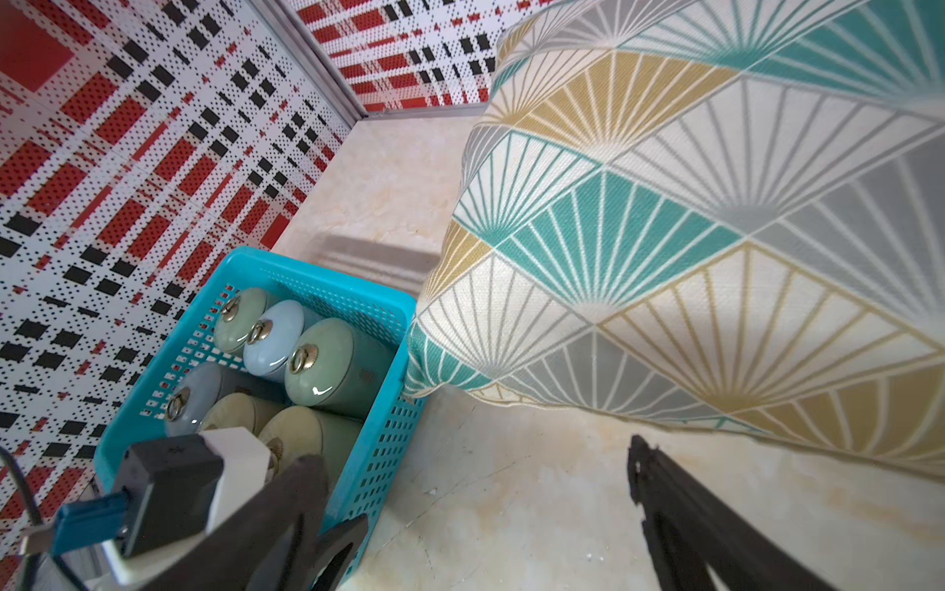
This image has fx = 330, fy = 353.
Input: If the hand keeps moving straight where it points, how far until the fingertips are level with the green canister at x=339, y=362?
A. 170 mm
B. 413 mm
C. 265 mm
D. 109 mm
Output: A. 170 mm
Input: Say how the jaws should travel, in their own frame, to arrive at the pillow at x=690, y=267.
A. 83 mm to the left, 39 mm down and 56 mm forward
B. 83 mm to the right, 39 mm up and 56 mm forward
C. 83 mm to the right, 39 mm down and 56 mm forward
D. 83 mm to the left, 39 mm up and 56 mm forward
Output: B. 83 mm to the right, 39 mm up and 56 mm forward
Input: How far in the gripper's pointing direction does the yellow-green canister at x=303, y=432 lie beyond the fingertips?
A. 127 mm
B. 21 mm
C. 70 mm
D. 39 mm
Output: A. 127 mm
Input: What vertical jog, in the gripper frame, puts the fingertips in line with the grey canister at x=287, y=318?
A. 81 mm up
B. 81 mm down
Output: B. 81 mm down
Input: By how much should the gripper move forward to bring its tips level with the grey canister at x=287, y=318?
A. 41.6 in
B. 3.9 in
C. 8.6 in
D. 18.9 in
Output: C. 8.6 in
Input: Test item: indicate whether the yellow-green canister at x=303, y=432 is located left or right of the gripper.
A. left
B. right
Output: A. left
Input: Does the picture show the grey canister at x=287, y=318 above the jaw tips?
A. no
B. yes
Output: B. yes
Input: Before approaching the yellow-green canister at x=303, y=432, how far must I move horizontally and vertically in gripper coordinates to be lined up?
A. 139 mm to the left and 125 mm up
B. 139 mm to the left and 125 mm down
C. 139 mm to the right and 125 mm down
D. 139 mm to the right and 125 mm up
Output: B. 139 mm to the left and 125 mm down
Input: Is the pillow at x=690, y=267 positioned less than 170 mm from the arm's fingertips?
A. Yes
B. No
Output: A. Yes
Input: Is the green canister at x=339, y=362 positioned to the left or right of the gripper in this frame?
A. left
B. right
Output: A. left
